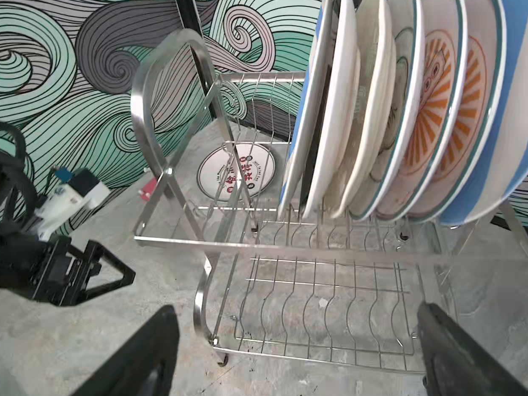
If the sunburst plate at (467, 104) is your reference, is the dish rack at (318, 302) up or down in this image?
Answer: down
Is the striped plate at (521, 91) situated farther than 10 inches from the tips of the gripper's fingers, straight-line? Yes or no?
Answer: no
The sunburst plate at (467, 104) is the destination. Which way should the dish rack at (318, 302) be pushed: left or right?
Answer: right
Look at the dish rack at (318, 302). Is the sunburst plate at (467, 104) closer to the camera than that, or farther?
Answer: closer
